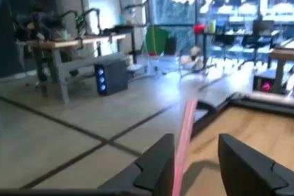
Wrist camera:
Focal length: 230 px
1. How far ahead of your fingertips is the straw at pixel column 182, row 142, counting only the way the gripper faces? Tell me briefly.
3.7 centimeters forward.
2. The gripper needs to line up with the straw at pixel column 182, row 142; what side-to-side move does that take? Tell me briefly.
Looks like 0.7 centimeters to the left.
